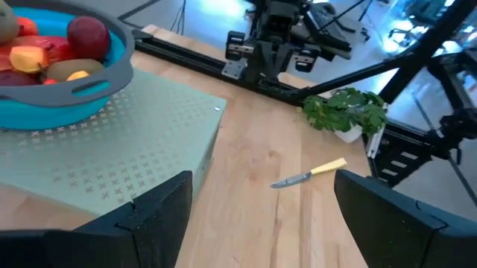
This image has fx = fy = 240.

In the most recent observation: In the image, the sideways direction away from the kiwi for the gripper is right.
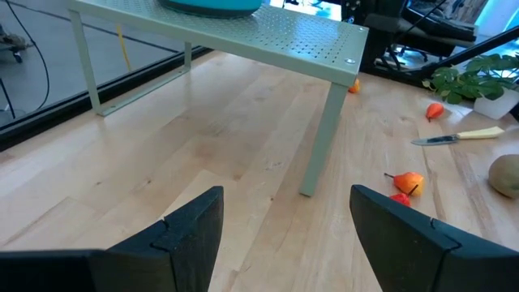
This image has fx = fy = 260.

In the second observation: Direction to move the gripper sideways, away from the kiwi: left.
